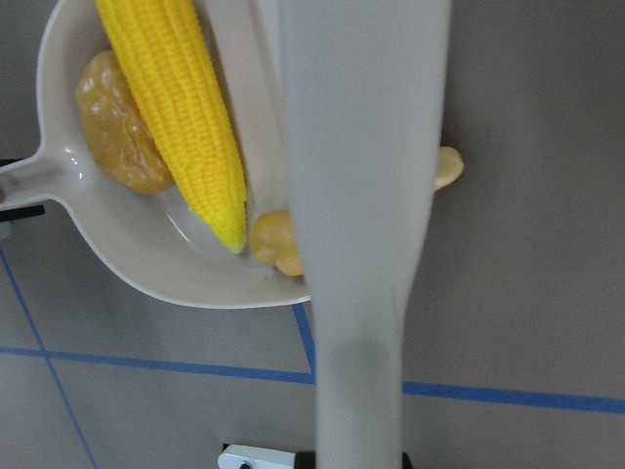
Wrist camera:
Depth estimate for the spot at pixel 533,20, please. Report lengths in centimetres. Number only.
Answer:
20.8
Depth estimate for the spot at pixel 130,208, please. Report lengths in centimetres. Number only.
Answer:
33.5
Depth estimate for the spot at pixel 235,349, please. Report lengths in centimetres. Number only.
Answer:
38.7
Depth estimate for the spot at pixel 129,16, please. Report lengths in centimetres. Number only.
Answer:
24.3
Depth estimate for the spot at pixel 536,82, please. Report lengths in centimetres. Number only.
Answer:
21.6
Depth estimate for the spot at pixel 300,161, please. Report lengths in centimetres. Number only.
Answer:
13.4
